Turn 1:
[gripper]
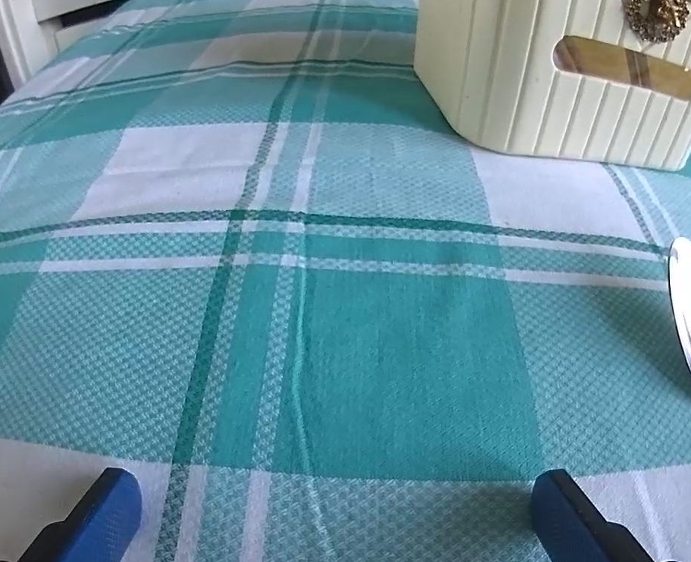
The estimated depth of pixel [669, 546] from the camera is 8.8 centimetres.
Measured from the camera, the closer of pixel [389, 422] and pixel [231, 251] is pixel [389, 422].
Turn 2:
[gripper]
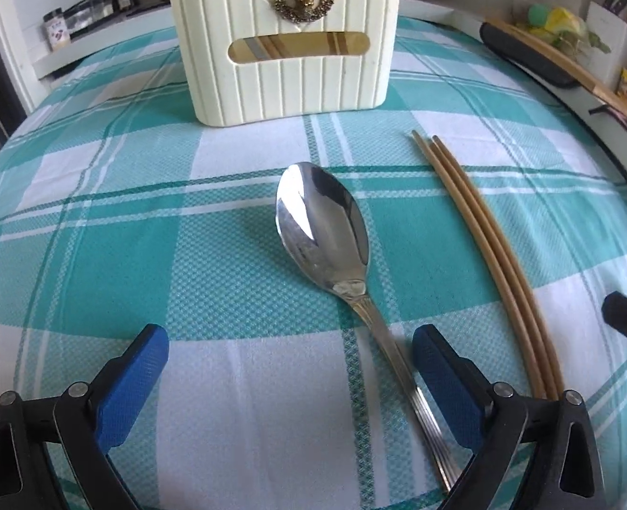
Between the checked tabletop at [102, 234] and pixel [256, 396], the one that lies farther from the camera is the checked tabletop at [102, 234].
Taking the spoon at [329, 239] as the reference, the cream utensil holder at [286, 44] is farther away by 2.9 centimetres.
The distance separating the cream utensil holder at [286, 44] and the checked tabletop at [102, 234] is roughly 16.5 centimetres.
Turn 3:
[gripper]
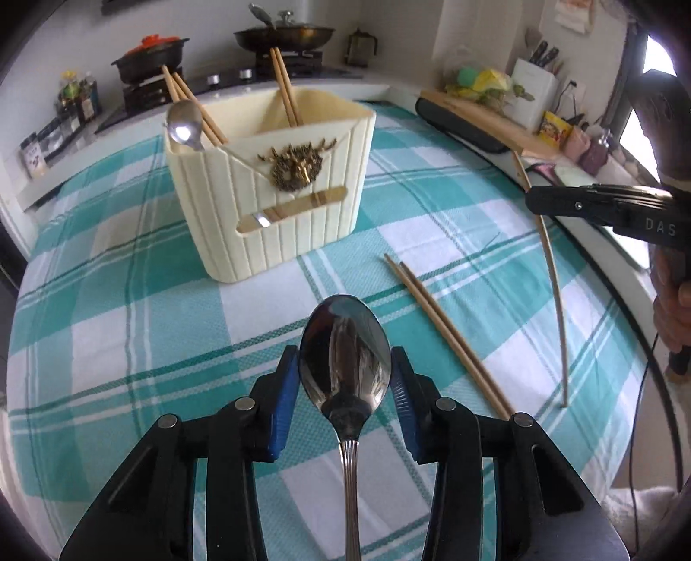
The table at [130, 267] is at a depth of 21.4 centimetres.
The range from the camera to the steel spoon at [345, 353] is 11.0 centimetres.
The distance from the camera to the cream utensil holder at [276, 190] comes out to 17.3 centimetres.
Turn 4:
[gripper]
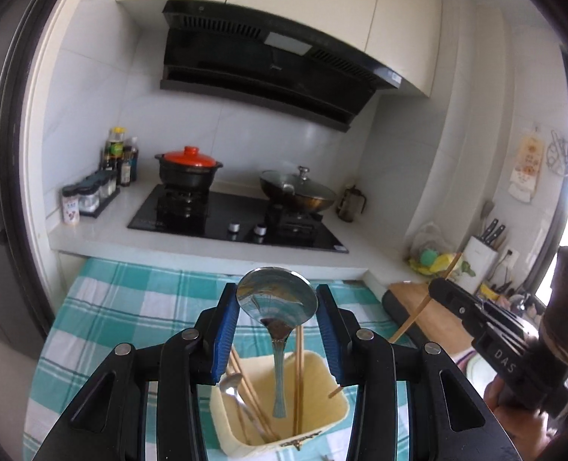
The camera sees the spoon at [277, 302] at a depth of 11.0 centimetres.
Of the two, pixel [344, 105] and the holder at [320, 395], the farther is pixel [344, 105].
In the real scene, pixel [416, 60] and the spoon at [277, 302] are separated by 106.6 centimetres, point to point.
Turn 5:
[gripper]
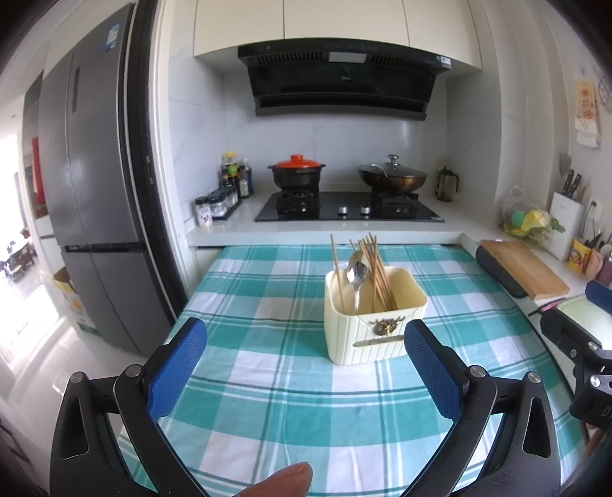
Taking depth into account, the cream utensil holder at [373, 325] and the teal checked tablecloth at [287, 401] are 18.2 centimetres apart.
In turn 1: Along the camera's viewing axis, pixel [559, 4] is 15.1 centimetres out.
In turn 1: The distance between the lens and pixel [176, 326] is 13.7 centimetres.
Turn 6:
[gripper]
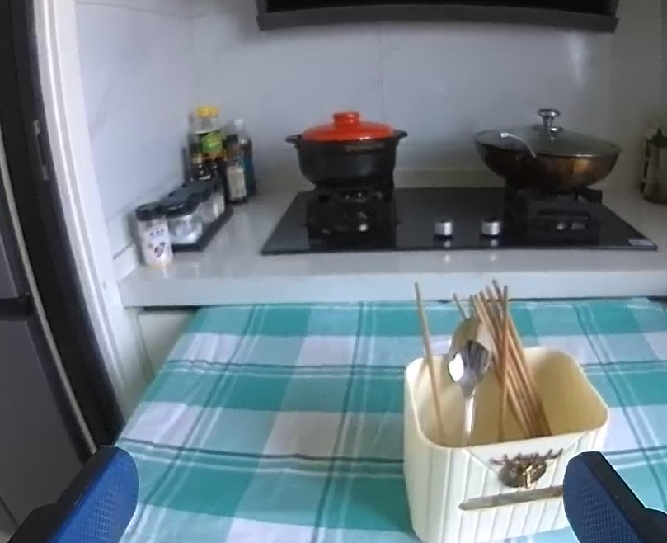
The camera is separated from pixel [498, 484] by 35.7 centimetres.
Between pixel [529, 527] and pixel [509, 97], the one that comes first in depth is pixel [529, 527].
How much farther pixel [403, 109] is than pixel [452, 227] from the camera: 34.9 centimetres.
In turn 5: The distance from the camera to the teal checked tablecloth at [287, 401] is 31.9 centimetres.
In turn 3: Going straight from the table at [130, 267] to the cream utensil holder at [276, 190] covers 18.8 centimetres.
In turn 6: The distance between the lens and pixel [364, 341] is 72.5 centimetres.
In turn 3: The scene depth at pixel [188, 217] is 16.1 centimetres.
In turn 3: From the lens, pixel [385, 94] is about 58.8 centimetres away.
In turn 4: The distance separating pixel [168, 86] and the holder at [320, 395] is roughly 107.0 centimetres.
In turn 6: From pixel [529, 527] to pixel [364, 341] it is 38.6 centimetres.
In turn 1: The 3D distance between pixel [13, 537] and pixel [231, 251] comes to 11.8 centimetres.
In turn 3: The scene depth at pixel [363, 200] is 30.9 centimetres.
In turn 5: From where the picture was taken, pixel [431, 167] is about 116.0 centimetres away.
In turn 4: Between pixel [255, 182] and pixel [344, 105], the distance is 56.3 centimetres.
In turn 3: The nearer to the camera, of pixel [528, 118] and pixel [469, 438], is pixel [469, 438].
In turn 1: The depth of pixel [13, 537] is 8.7 centimetres.
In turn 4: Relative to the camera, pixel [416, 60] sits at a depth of 64.4 centimetres.
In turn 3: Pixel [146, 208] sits 27.0 centimetres from the camera.
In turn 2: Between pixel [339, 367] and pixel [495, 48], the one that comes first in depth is pixel [339, 367].
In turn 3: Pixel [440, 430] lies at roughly 7.1 centimetres from the camera.
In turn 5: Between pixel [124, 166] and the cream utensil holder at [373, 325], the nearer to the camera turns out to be the cream utensil holder at [373, 325].
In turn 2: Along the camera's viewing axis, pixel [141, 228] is 14.1 centimetres out.
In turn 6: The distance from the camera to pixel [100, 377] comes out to 84.9 centimetres.
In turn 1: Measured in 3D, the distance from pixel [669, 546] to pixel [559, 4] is 19.6 centimetres.
